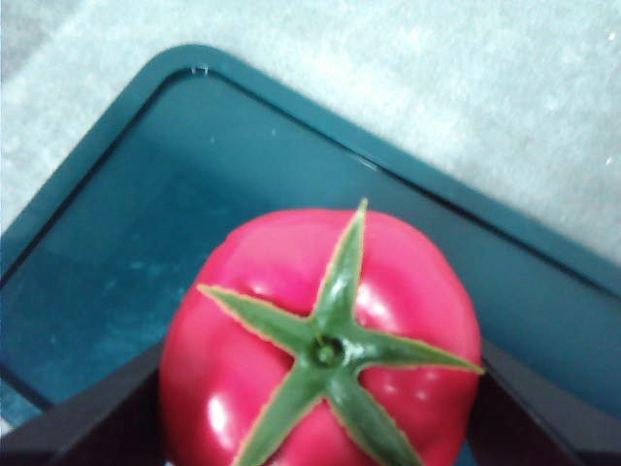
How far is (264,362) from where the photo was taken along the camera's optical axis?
0.298 feet

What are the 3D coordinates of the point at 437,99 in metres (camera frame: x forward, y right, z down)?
(0.181, 0.049, -0.054)

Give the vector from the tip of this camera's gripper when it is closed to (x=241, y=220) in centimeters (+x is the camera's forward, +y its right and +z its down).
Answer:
(4.5, -3.1, -3.4)

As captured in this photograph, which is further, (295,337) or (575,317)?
(575,317)

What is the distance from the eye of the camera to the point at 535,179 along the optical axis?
6.67 inches

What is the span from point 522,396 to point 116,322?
0.135m

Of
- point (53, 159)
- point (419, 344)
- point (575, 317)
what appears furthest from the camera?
point (53, 159)

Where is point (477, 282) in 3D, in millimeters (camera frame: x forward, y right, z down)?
(158, 57, 18)

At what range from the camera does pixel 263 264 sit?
9.6cm

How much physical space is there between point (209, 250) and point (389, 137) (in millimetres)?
84

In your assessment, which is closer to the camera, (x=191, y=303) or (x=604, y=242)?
(x=191, y=303)

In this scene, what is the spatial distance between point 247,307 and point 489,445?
0.059 m

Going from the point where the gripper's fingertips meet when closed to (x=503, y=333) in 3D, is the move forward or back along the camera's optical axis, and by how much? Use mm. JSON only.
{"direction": "forward", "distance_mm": 29}

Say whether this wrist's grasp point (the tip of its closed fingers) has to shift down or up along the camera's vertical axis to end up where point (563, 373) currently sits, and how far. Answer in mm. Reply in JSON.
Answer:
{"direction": "down", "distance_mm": 18}

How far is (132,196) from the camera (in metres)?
0.173

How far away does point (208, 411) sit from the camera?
3.52 inches

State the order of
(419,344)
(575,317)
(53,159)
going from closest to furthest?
(419,344)
(575,317)
(53,159)

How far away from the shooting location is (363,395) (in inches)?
3.47

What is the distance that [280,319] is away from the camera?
90 mm

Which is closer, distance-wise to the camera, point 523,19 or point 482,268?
point 482,268

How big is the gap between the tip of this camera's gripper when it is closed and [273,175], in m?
0.074

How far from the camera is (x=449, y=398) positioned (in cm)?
9.2

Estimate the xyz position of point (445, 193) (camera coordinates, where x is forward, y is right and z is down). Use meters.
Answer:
(0.165, 0.048, -0.014)

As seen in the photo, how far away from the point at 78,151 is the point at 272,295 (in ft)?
0.413

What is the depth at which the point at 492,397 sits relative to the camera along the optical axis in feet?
0.301

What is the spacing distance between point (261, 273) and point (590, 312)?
4.85 inches

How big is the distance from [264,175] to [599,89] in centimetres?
14.0
